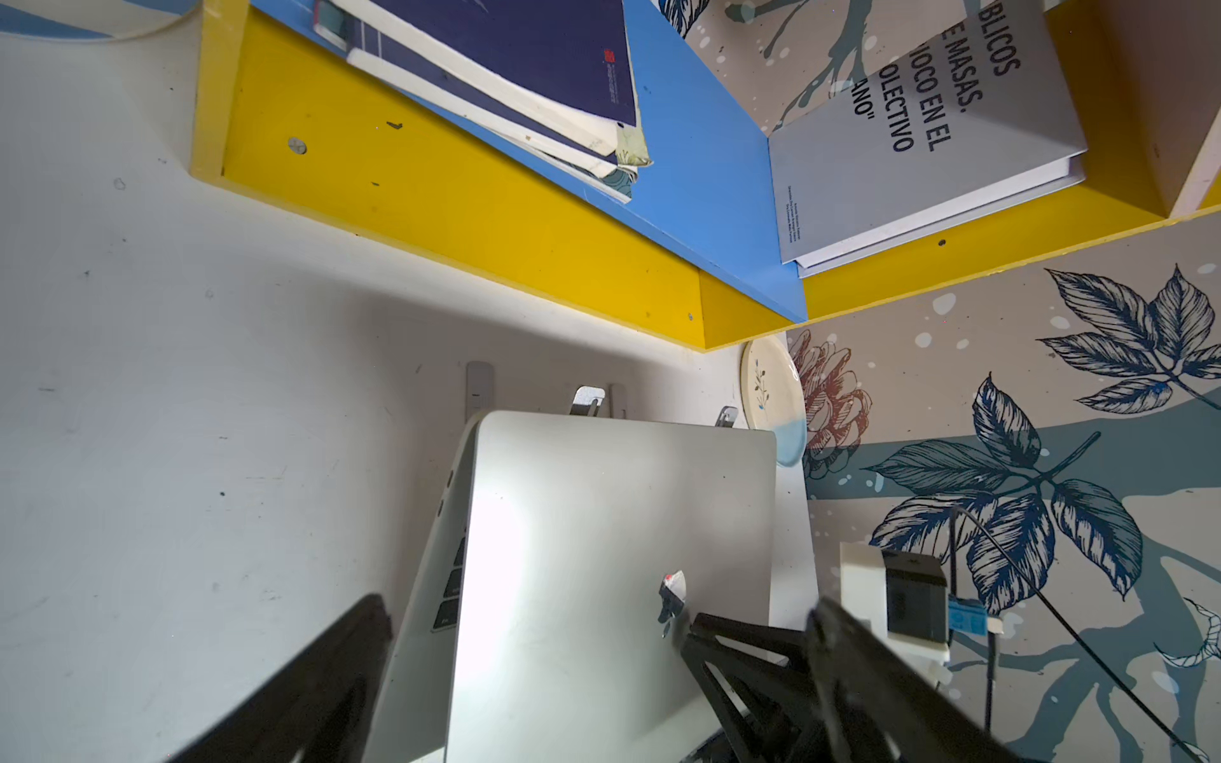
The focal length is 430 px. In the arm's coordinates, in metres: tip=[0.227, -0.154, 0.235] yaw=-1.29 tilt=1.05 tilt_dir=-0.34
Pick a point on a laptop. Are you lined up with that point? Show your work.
Laptop: at (536, 669)
Where the gripper would land if lowered vertically: (322, 557)
Offset right in the image ≈ 0.073 m
Offset up in the image ≈ -0.046 m
Image right, in the arm's axes = (cos(yaw), sin(yaw)) = (cos(-1.29), sin(-1.29)) = (0.277, -0.961)
Image up, in the arm's axes = (-sin(yaw), cos(yaw)) = (0.961, 0.277)
Move = offset right · image right + offset up · image up = 0.073 · (0.277, -0.961) + (-0.046) · (0.961, 0.277) = (-0.024, -0.083) m
New position = tip + move = (0.227, -0.154) + (-0.024, -0.083) = (0.203, -0.237) m
Distance to move = √((-0.024)² + (-0.083)²) = 0.086 m
Lined up (within 0.02 m)? 0.086 ≥ 0.02, so no
